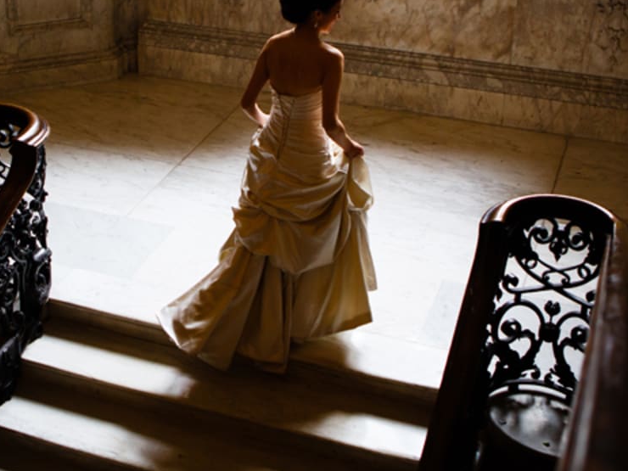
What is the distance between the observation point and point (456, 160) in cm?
658

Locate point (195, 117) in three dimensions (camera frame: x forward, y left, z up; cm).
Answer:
(707, 79, 79)

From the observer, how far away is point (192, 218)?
580 cm

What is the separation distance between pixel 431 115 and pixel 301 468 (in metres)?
3.38

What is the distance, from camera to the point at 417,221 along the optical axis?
19.2 ft

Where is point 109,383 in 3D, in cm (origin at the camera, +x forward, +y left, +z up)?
(472, 91, -66)

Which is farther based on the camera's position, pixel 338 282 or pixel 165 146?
pixel 165 146

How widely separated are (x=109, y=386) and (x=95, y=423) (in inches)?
6.8

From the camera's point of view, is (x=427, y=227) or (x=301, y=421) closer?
(x=301, y=421)

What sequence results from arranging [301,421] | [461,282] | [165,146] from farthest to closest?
1. [165,146]
2. [461,282]
3. [301,421]

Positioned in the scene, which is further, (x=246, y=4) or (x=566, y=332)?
(x=246, y=4)

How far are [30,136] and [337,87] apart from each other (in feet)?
4.24

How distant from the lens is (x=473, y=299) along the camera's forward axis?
3.25 m

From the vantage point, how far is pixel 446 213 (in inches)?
235

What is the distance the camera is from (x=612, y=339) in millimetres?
1565

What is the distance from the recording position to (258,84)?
4.49 m

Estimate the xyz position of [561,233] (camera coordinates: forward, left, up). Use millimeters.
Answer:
(3657, -825, 9)

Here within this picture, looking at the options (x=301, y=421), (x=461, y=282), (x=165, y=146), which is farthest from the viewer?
(x=165, y=146)

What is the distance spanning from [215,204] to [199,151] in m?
0.75

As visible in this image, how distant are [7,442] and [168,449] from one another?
74 centimetres

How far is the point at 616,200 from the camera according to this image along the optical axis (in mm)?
6146

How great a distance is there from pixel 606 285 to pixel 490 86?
5.15 meters

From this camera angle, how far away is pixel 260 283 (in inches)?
180
